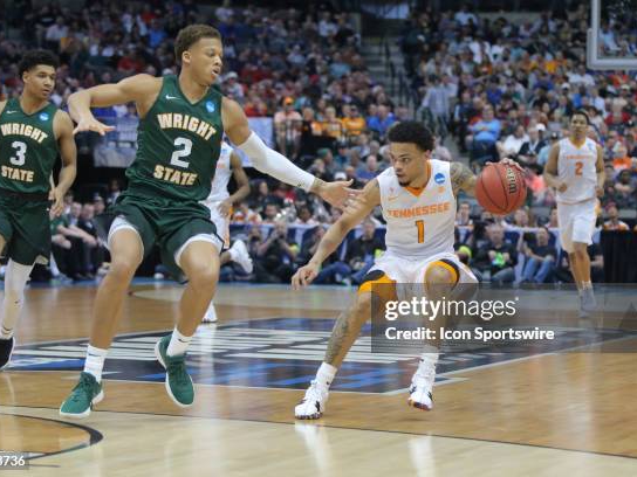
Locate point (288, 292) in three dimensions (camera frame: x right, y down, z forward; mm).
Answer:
(-422, 770, 17090)

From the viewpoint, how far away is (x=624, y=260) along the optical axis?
1711 cm

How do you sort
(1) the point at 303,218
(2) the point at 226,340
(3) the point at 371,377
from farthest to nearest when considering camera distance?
(1) the point at 303,218
(2) the point at 226,340
(3) the point at 371,377

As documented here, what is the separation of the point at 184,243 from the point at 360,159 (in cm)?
1457

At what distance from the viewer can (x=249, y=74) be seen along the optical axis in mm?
25784

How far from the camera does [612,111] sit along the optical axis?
71.6 ft

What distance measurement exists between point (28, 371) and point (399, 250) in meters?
2.98

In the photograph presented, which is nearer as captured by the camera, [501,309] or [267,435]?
[267,435]

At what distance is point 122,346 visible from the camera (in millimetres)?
10110

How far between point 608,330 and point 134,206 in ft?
20.9

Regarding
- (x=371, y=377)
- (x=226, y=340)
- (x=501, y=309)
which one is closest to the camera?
(x=371, y=377)

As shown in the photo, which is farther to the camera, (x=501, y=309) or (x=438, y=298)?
(x=501, y=309)

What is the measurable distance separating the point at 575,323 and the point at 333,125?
11.0 metres

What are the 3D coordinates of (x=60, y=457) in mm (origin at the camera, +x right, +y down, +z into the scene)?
(-1145, 974, 5352)

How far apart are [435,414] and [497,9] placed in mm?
23697

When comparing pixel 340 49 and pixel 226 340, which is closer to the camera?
pixel 226 340

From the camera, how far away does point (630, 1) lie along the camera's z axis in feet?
58.3

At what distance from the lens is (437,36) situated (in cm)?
2739

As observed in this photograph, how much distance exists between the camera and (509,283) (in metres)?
17.2

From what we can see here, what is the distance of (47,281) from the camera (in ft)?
64.6

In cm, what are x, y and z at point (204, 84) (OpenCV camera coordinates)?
(-65, -87, 686)

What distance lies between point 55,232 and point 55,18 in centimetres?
829

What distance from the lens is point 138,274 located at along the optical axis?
835 inches
